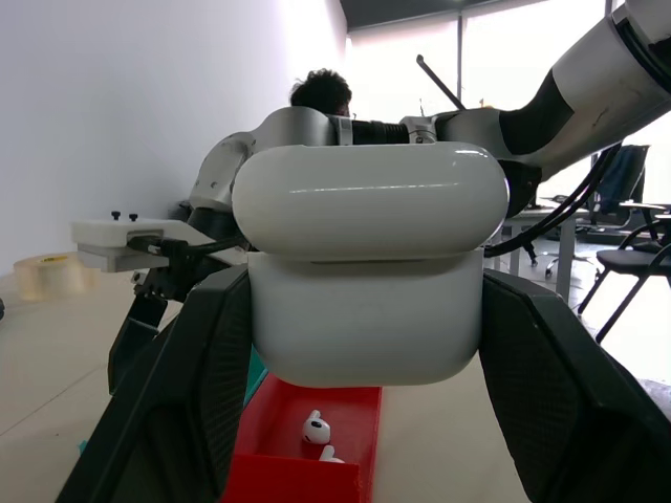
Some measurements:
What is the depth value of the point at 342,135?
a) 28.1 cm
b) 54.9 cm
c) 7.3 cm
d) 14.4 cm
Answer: a
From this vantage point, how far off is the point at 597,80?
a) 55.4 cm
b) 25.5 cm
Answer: b
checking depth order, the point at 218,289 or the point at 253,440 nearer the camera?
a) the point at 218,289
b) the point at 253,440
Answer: a
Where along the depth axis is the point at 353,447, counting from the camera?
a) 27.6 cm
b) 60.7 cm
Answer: a
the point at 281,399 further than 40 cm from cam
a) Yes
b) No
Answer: b
